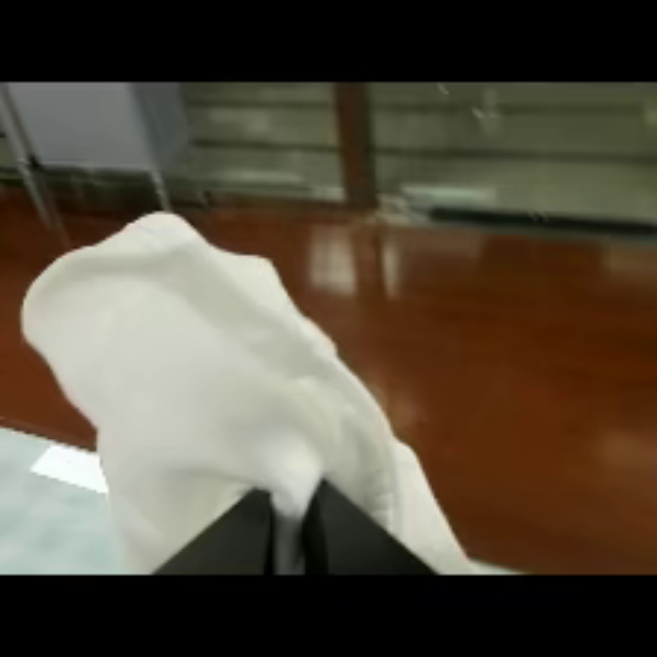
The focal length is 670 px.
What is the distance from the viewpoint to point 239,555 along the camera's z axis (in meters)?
0.142

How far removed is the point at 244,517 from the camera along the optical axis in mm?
169
